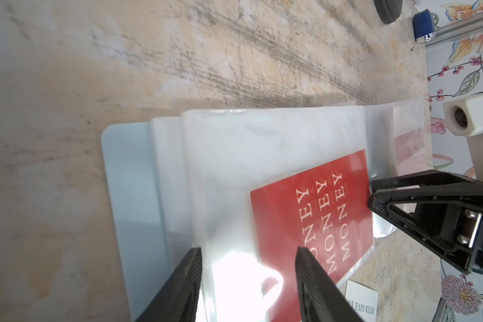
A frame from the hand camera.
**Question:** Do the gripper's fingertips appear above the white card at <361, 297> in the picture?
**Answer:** Yes.

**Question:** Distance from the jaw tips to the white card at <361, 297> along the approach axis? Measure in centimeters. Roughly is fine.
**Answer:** Roughly 6 cm.

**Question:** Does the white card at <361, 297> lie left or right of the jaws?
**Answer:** Pretty sure it's right.

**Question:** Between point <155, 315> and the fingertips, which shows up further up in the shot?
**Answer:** The fingertips are further up in the shot.

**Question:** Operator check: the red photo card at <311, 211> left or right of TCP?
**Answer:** Going by the photo, right.

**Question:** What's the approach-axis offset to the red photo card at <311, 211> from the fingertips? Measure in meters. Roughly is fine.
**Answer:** 0.04 m more.

